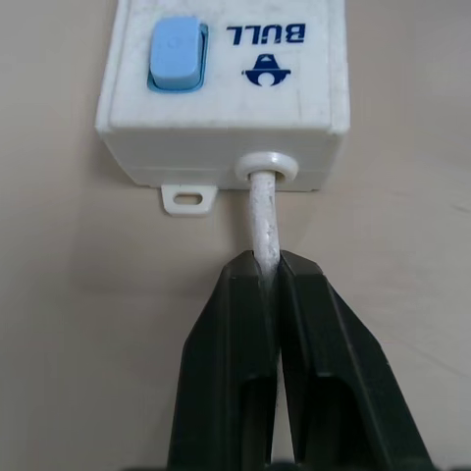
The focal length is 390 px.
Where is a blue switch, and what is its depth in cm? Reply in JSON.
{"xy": [179, 48], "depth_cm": 9.1}
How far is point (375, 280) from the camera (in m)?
0.112
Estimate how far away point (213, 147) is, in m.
0.095
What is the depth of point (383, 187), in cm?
11.9
